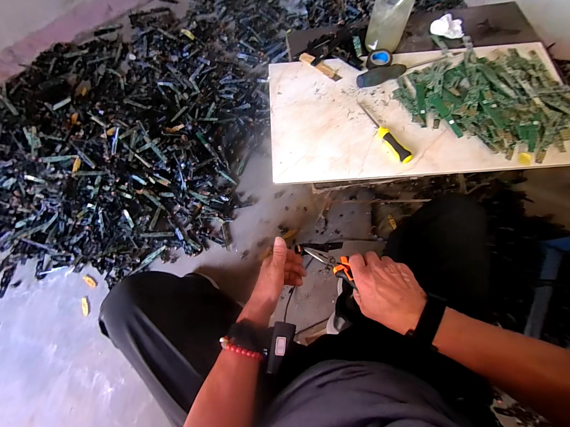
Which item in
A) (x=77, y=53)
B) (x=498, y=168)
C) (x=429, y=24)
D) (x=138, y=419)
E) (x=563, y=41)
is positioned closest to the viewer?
(x=498, y=168)

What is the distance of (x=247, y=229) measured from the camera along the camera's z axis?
2.878 ft

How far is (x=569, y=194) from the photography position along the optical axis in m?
0.77

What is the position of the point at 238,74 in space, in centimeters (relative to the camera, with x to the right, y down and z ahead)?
(-19.6, -59.0, 103.5)

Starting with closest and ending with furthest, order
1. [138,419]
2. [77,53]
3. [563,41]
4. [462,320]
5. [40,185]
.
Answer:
[462,320], [138,419], [40,185], [563,41], [77,53]

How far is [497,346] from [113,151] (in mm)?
1003

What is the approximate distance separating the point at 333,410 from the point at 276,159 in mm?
385

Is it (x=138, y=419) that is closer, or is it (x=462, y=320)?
(x=462, y=320)

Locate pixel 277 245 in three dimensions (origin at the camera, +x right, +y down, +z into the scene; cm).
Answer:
(-1.2, 5.4, 41.3)

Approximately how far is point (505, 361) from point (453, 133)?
0.38m

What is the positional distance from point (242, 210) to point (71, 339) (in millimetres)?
689

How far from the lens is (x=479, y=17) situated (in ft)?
1.86

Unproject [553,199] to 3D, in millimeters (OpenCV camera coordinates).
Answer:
(862, -44, 784)

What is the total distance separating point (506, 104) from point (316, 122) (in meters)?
0.34

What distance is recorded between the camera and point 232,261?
0.84 meters

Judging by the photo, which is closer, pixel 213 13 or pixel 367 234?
pixel 367 234

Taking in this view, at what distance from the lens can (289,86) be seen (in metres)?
0.51

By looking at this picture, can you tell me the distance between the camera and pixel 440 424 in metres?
0.27

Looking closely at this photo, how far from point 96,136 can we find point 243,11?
86.9 centimetres

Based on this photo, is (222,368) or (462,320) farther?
(222,368)

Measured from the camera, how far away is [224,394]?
0.31 meters

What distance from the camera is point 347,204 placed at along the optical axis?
0.89 m

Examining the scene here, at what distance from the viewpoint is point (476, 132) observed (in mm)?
455
